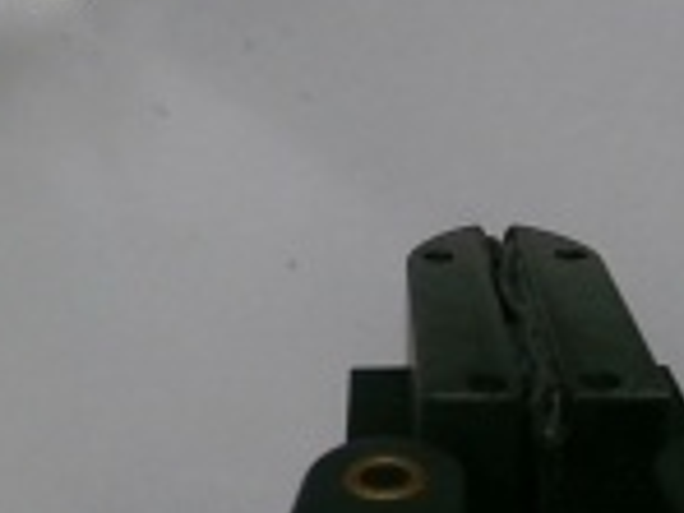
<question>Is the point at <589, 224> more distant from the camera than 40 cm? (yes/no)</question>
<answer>No.</answer>
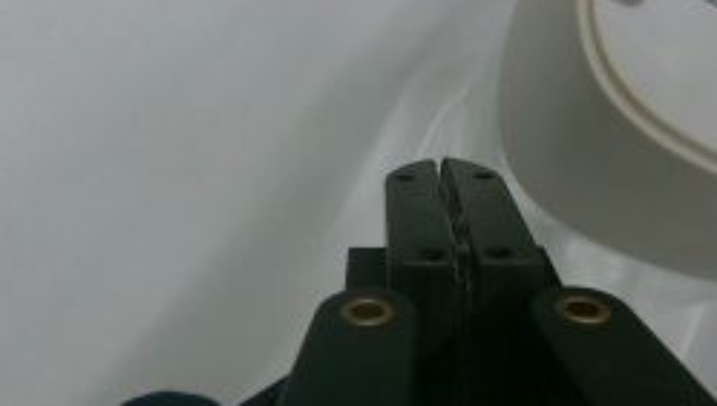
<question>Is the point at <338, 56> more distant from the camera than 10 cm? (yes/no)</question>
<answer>Yes.</answer>
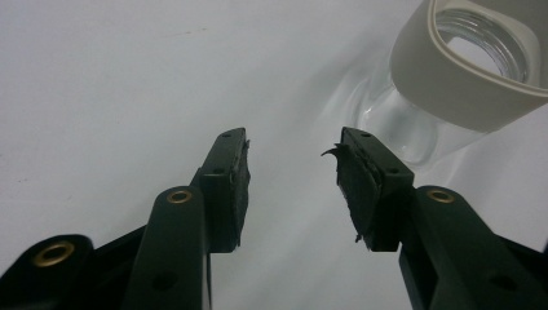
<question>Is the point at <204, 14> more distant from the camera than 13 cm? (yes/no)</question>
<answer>Yes.</answer>
